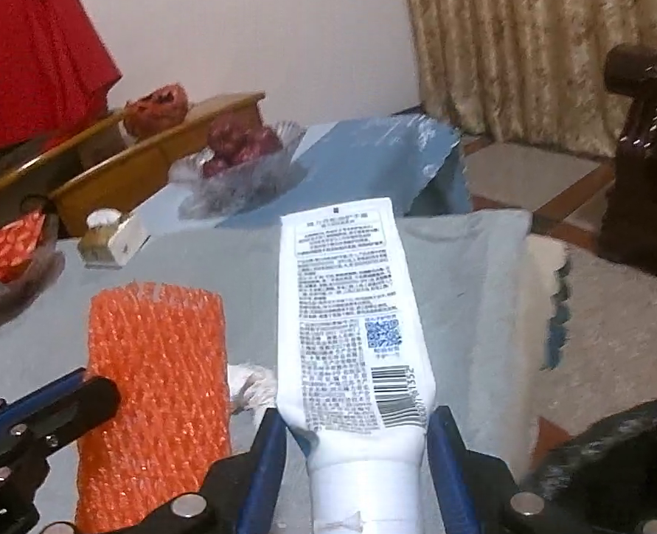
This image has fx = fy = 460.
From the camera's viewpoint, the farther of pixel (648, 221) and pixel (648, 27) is pixel (648, 27).
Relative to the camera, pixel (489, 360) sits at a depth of 12.2 inches.
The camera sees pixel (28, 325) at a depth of 24.8 inches.
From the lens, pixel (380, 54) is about 89.3 inches away.
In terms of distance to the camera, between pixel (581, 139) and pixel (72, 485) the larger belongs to pixel (581, 139).
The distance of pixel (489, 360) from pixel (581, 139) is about 78.2 inches.
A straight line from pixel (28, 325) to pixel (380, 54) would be 86.6 inches long.
